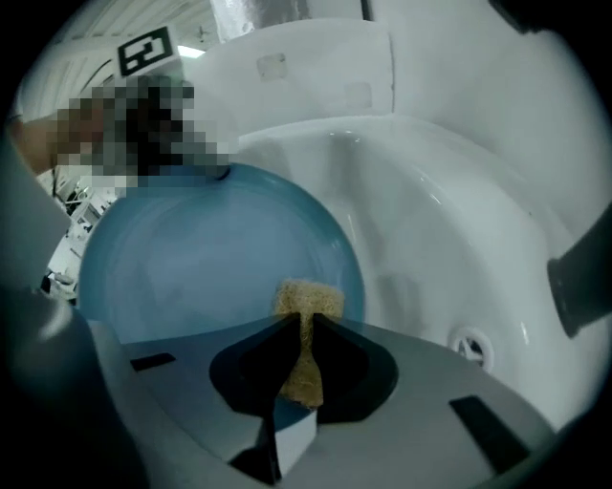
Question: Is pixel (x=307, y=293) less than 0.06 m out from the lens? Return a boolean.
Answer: False

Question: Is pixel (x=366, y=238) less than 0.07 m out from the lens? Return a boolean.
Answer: False

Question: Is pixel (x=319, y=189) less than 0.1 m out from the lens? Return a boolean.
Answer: False

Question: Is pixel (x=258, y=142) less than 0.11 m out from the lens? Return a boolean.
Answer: False

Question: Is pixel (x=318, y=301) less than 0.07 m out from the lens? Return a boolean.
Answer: False

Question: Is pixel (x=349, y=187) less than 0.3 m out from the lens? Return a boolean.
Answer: True

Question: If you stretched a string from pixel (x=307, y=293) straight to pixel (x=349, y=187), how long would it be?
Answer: 0.154 m

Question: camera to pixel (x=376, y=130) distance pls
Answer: 0.152 m

